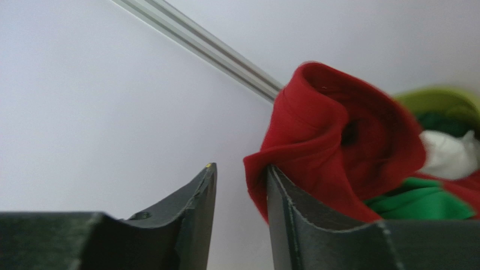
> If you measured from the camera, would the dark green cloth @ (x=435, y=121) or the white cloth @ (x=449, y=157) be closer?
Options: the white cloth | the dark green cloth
the white cloth
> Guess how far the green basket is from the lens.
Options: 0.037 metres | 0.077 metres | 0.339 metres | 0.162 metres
0.339 metres
